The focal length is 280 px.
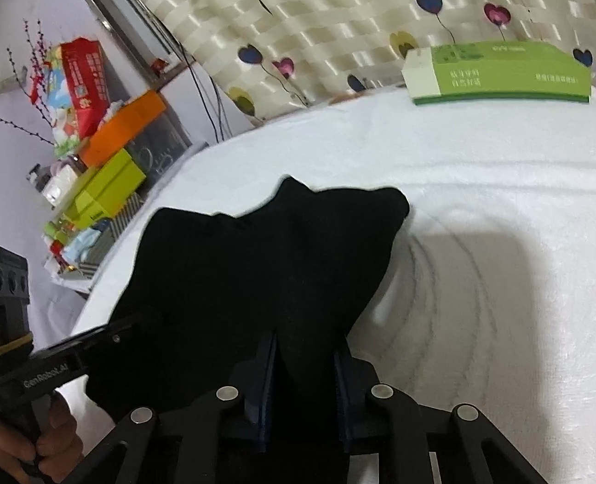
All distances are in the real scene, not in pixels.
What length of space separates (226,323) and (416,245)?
0.410ft

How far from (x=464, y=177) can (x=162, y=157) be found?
0.70m

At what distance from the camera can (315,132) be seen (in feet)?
1.13

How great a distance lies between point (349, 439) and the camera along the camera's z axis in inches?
2.33

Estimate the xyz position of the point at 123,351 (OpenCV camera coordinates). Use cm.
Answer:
(-11.8, 7.0, 15.4)

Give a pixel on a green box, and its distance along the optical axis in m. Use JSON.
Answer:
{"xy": [500, 74], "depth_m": 0.205}

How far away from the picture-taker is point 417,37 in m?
0.34

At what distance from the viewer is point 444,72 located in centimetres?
23.9

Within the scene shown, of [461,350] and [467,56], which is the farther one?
[467,56]

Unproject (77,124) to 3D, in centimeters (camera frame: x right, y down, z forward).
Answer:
(-55.2, -31.2, 51.0)

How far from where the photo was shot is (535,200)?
0.442ft

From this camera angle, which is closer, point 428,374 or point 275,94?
point 428,374

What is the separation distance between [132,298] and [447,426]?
0.707 feet

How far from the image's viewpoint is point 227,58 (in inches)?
15.93

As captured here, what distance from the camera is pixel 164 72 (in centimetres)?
60.5

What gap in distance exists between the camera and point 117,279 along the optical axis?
34.1 centimetres

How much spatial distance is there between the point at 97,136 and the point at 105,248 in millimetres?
296

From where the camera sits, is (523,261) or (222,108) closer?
(523,261)
